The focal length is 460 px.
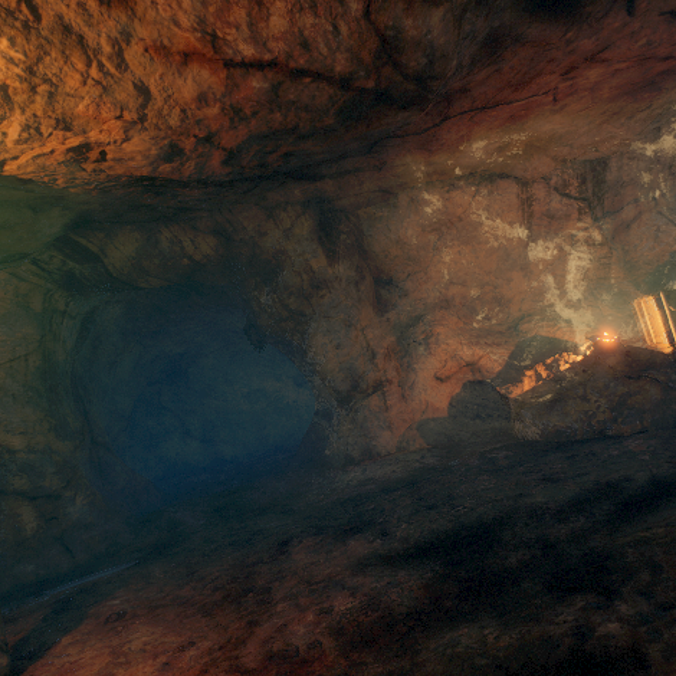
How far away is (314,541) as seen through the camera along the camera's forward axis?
5474mm

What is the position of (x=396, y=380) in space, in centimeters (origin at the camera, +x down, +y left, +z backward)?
(90, -126, -971)

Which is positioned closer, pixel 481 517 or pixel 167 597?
pixel 481 517

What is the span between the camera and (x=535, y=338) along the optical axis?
1035cm

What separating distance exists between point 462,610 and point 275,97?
4880mm

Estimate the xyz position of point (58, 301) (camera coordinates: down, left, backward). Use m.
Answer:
(-0.66, 4.97, -8.61)

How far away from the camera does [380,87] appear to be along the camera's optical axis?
4.59m

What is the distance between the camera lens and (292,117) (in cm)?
501

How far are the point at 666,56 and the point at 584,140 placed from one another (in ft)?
8.54

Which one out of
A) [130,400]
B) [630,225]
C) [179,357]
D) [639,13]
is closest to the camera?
[639,13]

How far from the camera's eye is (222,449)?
1700 cm

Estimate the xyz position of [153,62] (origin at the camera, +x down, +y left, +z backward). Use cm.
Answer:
(-245, 163, -419)

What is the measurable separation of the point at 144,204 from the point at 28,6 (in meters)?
3.88

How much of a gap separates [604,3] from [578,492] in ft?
17.1

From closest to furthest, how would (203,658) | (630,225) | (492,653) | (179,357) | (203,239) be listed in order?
(492,653) → (203,658) → (203,239) → (630,225) → (179,357)

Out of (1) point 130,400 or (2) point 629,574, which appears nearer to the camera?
(2) point 629,574

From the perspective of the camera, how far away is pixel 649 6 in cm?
493

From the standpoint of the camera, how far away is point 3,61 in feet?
12.6

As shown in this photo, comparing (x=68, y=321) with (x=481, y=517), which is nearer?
(x=481, y=517)

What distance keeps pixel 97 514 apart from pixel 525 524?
7142mm

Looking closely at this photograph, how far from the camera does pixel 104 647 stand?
435cm

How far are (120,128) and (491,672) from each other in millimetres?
5419

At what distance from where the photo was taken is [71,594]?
6.19 m
